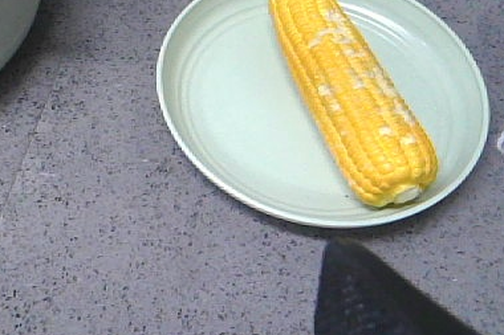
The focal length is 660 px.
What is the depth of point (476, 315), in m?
0.34
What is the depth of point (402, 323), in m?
0.09
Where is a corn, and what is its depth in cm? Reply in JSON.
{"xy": [382, 151], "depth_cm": 34.1}
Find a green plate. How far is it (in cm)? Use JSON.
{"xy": [235, 114], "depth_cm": 40.4}
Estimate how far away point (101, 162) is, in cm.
39.4
